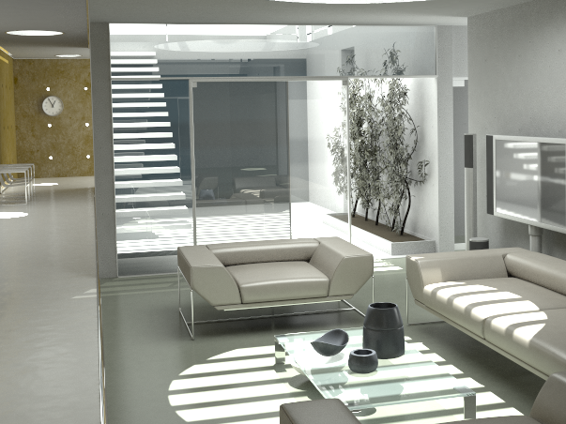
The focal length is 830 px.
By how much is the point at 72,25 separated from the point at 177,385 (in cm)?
1063

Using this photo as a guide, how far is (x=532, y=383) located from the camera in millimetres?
5247

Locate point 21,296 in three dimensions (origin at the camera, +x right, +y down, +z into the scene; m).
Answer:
(-2.51, 0.81, 8.21)

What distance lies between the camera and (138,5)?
7.34 metres

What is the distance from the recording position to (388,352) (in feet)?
16.9

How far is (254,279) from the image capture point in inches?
261

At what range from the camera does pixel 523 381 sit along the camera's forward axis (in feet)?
17.4

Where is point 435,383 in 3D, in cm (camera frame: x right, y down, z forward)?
(85, 96, 471)

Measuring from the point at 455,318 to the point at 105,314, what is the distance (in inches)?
126

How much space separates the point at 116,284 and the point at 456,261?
12.3 feet

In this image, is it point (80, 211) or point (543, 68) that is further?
point (80, 211)

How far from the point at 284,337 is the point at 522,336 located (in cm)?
165

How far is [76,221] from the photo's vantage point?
1372cm

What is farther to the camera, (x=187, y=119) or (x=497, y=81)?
(x=187, y=119)

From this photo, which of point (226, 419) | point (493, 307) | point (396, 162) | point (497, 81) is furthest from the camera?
point (396, 162)

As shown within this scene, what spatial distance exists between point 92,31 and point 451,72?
4093 mm

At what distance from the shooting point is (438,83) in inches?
378

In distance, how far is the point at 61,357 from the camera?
6143 millimetres

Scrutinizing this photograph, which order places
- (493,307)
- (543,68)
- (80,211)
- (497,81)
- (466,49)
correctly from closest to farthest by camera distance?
(493,307), (543,68), (497,81), (466,49), (80,211)

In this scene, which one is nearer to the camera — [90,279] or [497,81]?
[497,81]

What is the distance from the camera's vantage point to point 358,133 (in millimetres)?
11727

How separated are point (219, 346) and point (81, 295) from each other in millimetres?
2390

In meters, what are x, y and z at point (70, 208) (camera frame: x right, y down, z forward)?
(-3.92, -0.07, 15.64)
